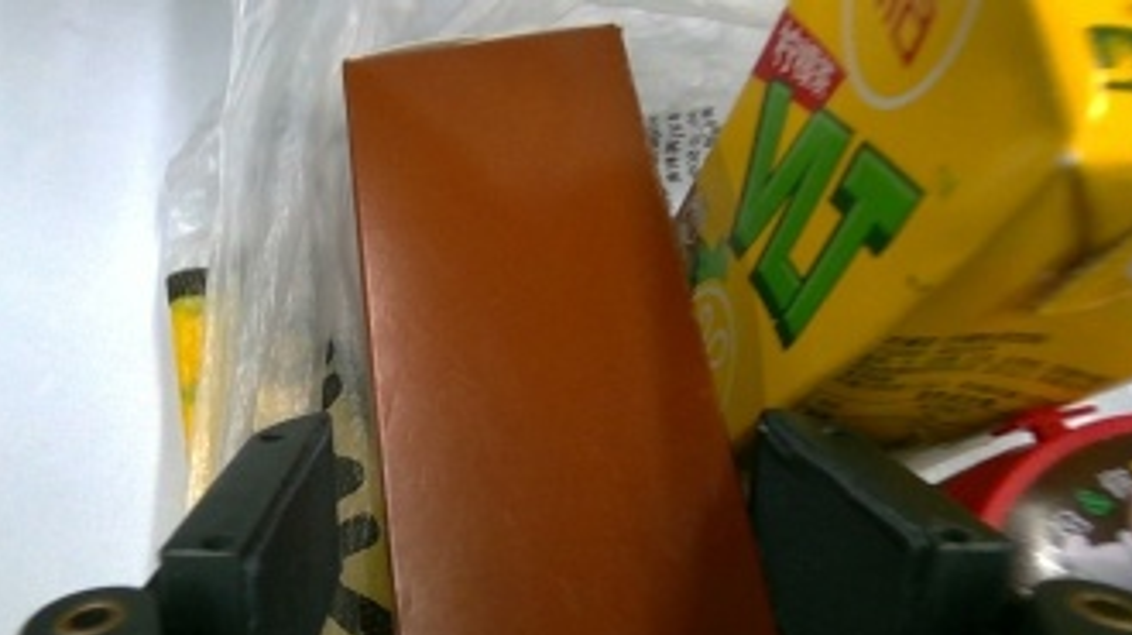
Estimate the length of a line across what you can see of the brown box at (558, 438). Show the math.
Real size ~ 4.1 cm
Opposite edges: (386, 456), (721, 423)
Apparent size = sqrt((721 - 386)**2 + (456 - 423)**2) = 337 px
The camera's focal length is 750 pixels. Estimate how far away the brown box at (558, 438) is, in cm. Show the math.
Distance = focal length * real size / apparent size = 750 * 4.1 / 337 = 9.1 cm
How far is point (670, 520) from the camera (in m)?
0.089
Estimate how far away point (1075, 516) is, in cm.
8.1
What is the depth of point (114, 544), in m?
0.147
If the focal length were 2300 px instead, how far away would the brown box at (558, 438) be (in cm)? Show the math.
Distance = focal length * real size / apparent size = 2300 * 4.1 / 337 = 28.0 cm
